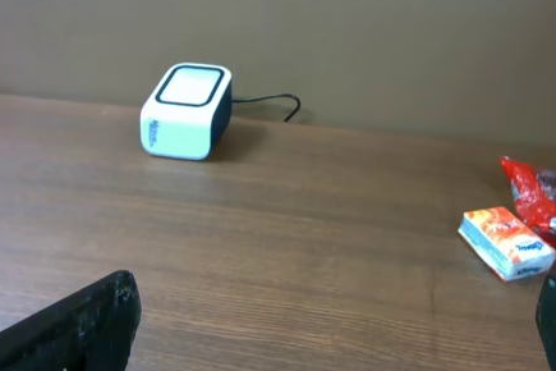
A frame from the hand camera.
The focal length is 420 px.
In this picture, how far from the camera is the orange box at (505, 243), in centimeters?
36.2 cm
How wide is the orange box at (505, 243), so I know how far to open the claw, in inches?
2.0 in
